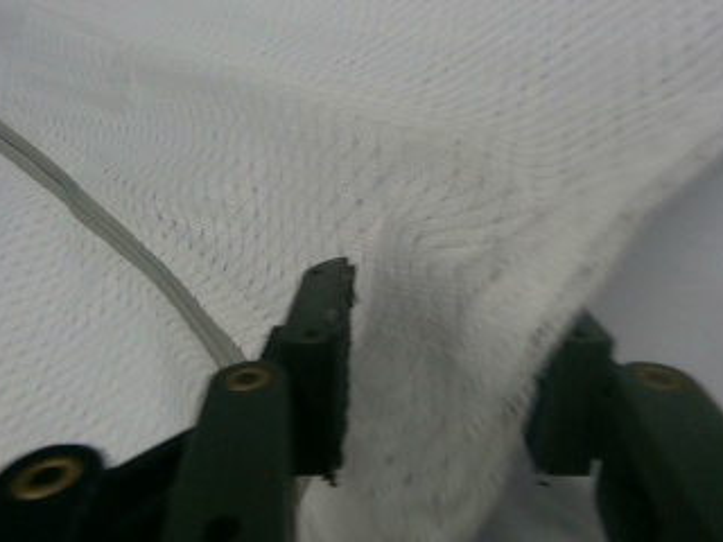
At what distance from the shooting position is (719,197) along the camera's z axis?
10.0 centimetres

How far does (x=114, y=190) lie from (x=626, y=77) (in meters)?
0.193

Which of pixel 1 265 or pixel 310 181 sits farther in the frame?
pixel 1 265

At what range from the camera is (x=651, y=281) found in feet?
0.321

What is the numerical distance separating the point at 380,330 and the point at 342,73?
108 millimetres

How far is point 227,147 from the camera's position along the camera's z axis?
0.626 ft

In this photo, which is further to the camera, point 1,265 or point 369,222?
point 1,265

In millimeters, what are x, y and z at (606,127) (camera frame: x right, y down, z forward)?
(62, -36, 121)

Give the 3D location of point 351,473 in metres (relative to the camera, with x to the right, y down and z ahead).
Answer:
(-0.002, 0.044, 0.108)

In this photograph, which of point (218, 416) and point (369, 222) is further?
point (369, 222)

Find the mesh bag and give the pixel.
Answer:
[355,145]

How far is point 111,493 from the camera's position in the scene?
0.201 ft

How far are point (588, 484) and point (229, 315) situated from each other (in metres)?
0.115

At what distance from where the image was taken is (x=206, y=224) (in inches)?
7.13

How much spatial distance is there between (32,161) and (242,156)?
126 mm

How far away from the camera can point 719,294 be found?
0.091 metres

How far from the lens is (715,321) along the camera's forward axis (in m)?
0.090

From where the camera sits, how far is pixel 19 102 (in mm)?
266
